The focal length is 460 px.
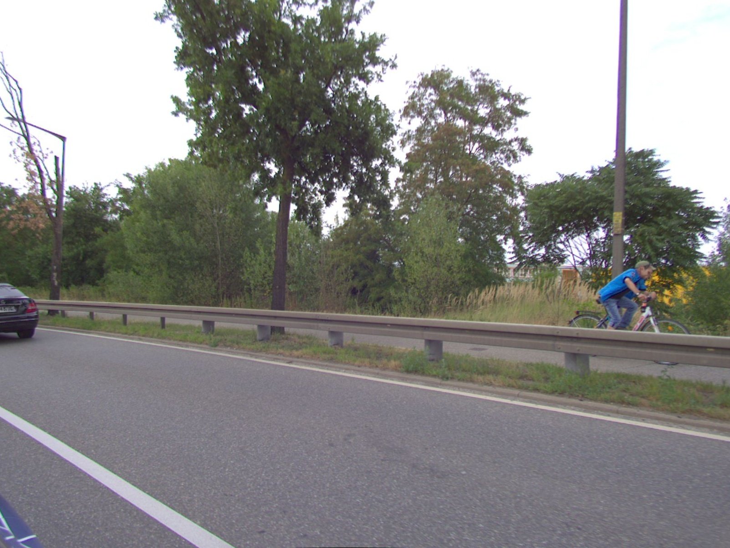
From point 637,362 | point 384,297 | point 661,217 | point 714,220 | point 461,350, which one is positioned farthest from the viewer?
point 384,297

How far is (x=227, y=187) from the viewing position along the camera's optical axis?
2016 cm

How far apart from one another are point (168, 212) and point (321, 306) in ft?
27.1

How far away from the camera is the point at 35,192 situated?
54.2 feet

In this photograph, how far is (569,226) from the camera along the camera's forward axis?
14.3 metres

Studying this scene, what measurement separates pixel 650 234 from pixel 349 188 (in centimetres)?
815

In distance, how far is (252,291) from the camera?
71.9 feet

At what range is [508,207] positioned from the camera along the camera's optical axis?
67.2 ft

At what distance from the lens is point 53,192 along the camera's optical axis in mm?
17794

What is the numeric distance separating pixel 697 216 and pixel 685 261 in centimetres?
188

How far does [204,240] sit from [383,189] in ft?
42.8

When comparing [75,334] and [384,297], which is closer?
[75,334]

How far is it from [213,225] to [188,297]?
375cm

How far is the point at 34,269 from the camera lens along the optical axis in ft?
124

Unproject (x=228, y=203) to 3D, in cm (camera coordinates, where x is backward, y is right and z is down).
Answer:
(-2069, -628, -311)

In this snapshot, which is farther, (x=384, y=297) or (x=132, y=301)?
(x=132, y=301)

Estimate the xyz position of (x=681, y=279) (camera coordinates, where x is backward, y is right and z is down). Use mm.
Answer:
(-12645, 8576, 152)

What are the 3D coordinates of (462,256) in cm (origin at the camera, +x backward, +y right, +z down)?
(-1893, 400, -69)

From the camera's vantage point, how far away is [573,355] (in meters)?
5.46

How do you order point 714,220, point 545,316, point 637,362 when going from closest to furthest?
point 637,362
point 545,316
point 714,220

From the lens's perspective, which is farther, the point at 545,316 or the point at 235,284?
the point at 235,284

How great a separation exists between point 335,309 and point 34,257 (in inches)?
1690

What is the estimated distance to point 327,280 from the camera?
17915mm
